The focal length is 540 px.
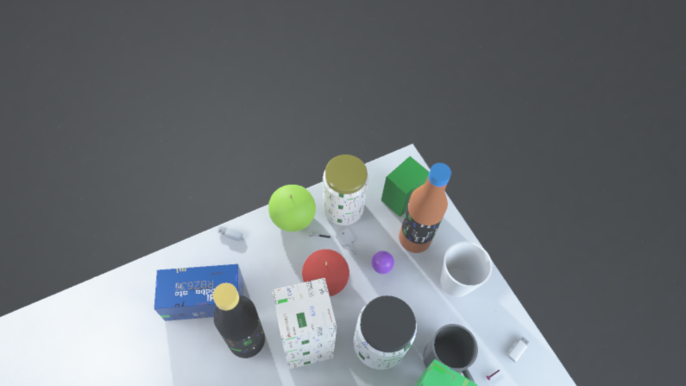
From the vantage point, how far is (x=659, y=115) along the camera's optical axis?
2.28 m

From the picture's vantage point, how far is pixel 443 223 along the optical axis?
0.99 m

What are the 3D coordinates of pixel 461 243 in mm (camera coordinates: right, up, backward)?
(193, -83, -877)

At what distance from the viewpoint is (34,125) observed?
2128 mm

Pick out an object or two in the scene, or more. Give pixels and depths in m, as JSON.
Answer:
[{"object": "jar", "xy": [344, 189], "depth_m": 0.864}, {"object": "bottle", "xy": [237, 321], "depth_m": 0.717}, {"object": "box", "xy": [305, 322], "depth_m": 0.693}, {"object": "ball", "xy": [382, 262], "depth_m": 0.905}]

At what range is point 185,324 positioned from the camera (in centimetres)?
88.0

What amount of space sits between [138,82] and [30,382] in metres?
1.65

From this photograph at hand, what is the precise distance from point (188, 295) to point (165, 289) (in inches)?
1.50

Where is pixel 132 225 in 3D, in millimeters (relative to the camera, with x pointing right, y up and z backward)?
(-758, -118, -1939)

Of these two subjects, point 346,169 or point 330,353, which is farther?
point 346,169

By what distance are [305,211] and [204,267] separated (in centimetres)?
18.7

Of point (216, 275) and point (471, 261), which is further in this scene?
point (471, 261)

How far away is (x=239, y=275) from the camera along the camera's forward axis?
869 mm

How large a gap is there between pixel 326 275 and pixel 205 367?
239 millimetres

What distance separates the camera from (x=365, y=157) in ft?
6.95

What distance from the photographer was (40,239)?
190.0 centimetres

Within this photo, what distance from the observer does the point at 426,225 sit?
2.813 ft
